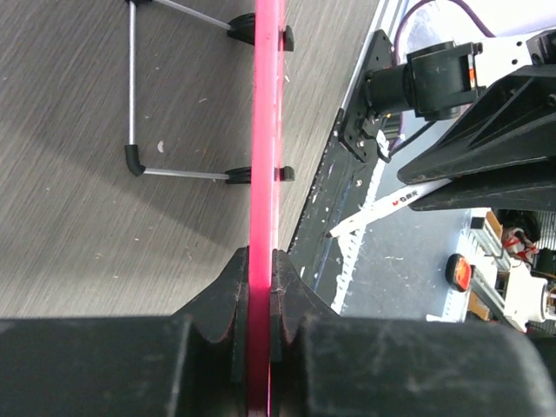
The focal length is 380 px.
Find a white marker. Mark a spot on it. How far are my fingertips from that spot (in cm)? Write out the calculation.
Where the fingertips would meet: at (257, 256), depth ≈ 14.9 cm
White marker: at (390, 203), depth ≈ 21.2 cm
Forward = object depth - fingertip depth = 21.2 - 14.9 = 6.3 cm
Right of the fingertips ≈ 7.4 cm
Down from the fingertips ≈ -2.2 cm
Distance = √(forward² + right² + down²) = √(6.3² + 7.4² + (-2.2)²) = 10.0 cm
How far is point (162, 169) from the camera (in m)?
0.332
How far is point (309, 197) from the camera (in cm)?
46.6
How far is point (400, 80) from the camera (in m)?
0.488
